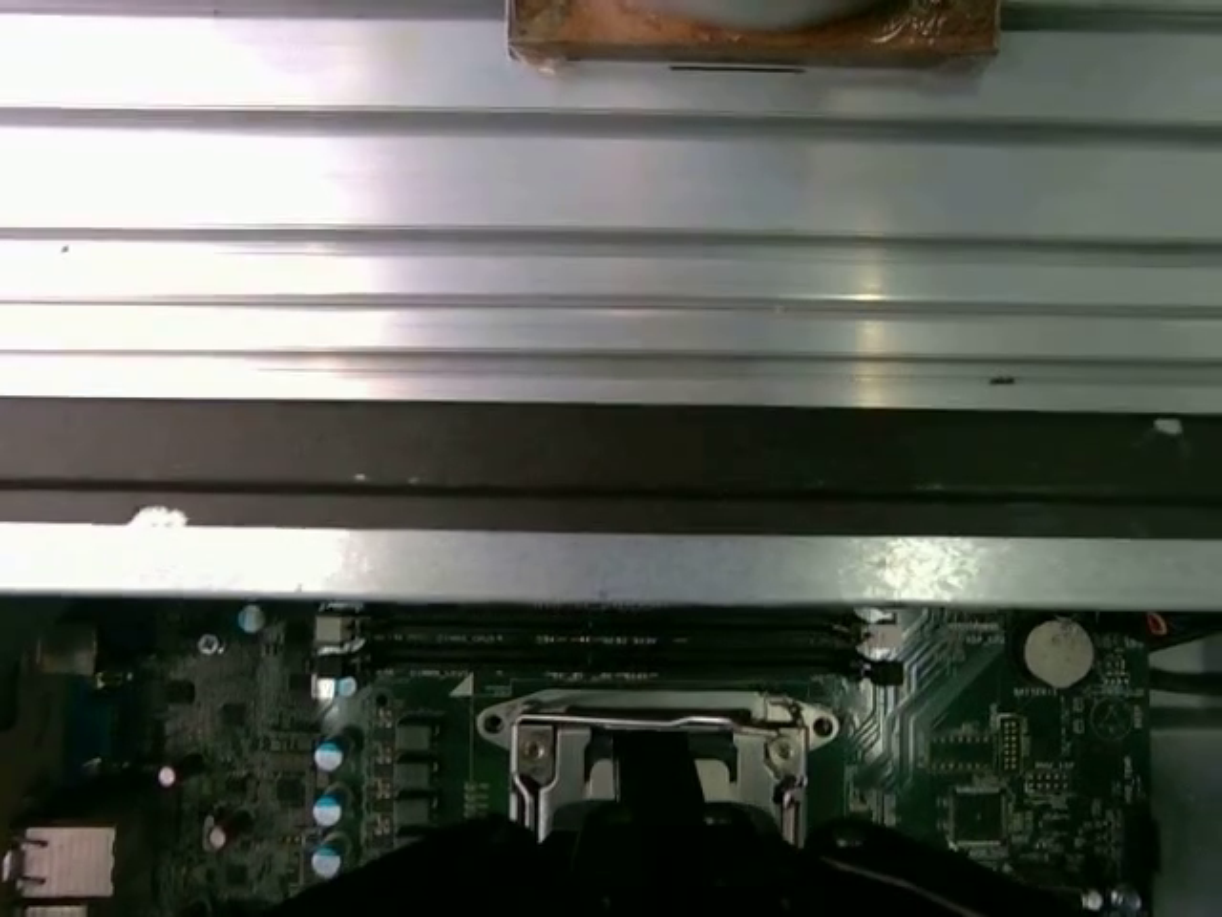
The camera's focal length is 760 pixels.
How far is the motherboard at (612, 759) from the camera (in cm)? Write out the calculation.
Real size ~ 30.6 cm
Edge pixels: (56, 759), (1148, 759)
Size in the image = 1148 - 56 = 1092 px
Distance from the camera = focal length * real size / size in the image = 760 * 30.6 / 1092 = 21.3 cm
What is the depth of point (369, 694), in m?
0.216
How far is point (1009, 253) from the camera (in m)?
0.251
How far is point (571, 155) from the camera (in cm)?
24.8
